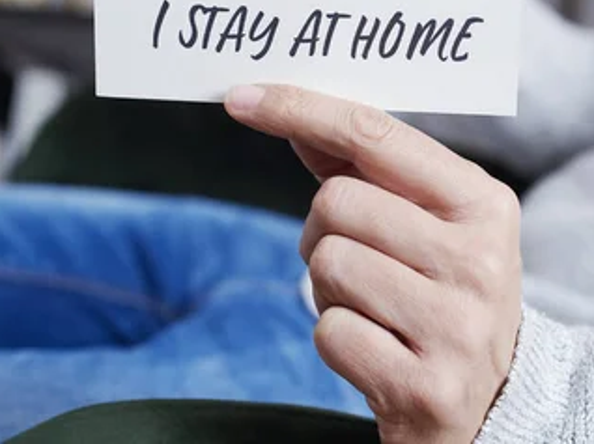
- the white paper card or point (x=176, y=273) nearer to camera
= white paper card
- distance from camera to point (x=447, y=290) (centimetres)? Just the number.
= 65.9
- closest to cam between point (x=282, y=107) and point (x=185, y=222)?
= point (x=282, y=107)
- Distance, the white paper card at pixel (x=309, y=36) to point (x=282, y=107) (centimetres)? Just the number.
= 3.0
